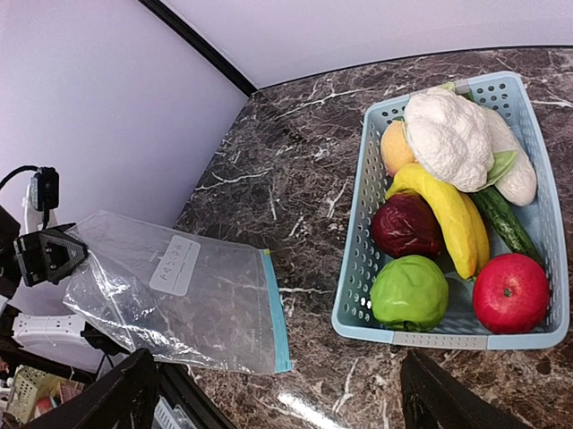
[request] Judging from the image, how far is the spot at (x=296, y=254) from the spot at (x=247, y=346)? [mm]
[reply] Close to 203 mm.
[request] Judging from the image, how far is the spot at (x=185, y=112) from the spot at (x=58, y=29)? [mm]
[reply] Close to 441 mm.
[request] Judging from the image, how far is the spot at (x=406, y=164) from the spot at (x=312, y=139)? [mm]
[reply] Close to 265 mm.
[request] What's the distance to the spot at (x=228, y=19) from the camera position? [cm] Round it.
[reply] The depth is 67 cm.
